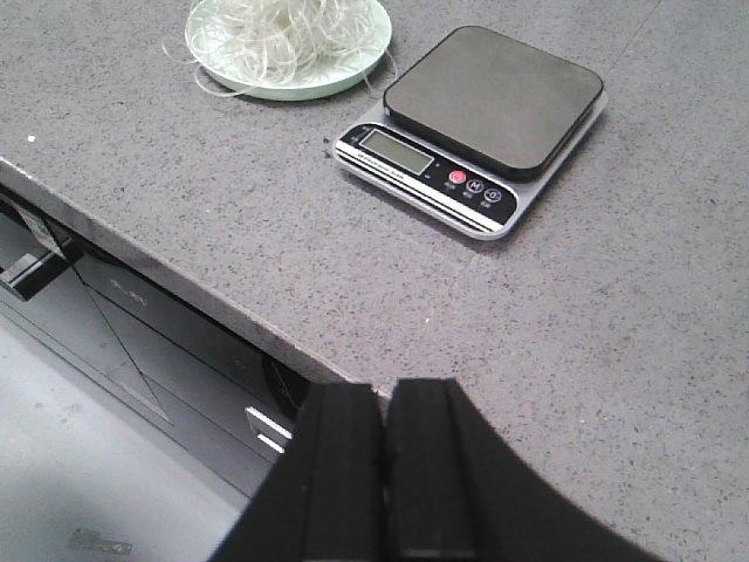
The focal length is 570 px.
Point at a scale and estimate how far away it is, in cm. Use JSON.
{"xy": [466, 137], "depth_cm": 41.9}
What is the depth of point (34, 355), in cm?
121.7
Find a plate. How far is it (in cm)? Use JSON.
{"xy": [329, 79], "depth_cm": 49.7}
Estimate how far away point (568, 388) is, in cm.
34.3
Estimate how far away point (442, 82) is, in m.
0.456
